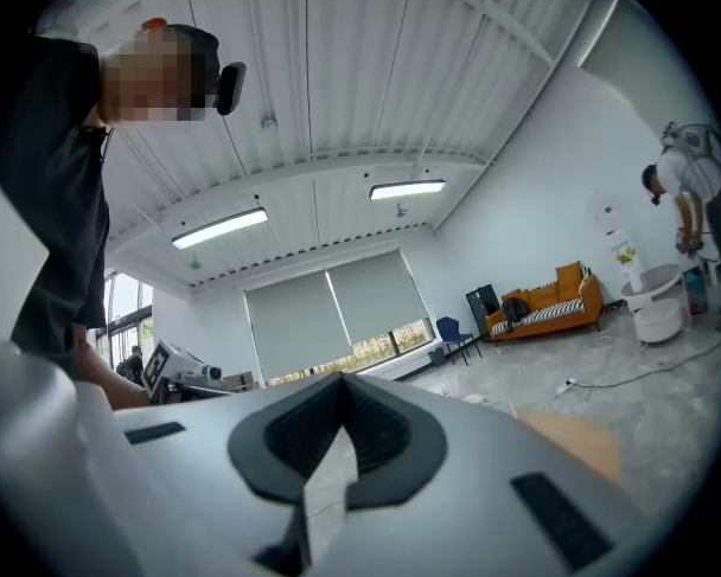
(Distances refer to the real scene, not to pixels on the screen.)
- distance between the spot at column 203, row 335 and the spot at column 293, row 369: 2.01 m
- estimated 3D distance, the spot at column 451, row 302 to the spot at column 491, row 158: 2.95 m
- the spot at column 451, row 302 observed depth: 3.87 m
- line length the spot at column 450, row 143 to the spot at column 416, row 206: 1.40 m
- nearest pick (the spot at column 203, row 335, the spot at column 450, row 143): the spot at column 450, row 143
